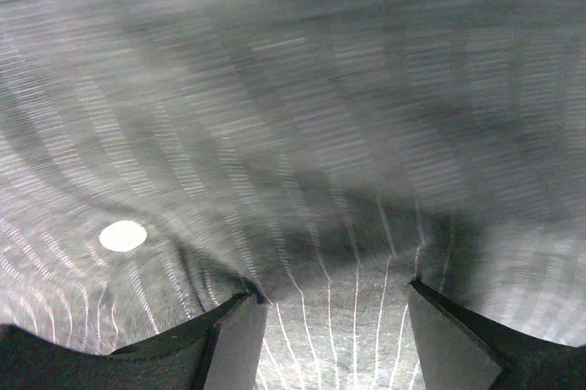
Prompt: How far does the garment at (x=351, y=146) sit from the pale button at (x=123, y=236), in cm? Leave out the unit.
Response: 7.8

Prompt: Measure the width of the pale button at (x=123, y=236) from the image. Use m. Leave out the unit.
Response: 0.015

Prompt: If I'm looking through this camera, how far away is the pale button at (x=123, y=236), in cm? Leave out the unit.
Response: 11.1

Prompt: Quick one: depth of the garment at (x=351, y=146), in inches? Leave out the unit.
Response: 3.8

